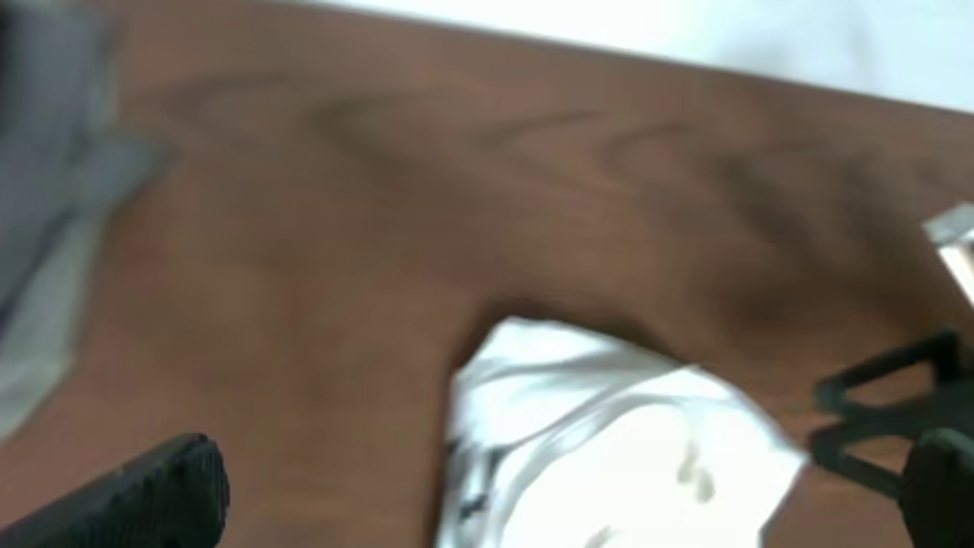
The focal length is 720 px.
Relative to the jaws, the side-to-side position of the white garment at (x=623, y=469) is 3 centimeters right.
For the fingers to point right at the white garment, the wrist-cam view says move down.
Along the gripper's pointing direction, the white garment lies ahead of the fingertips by 21 centimeters.
